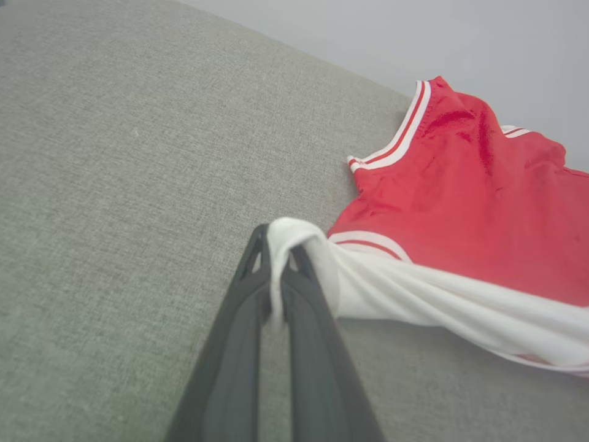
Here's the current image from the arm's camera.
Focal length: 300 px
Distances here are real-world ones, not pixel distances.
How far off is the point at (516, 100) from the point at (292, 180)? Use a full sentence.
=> The actual distance between the point at (292, 180) and the point at (516, 100) is close to 0.517 m.
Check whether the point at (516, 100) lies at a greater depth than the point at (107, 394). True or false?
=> true
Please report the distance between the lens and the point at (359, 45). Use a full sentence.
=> Along the camera's viewing axis, the point at (359, 45) is 0.480 m out.
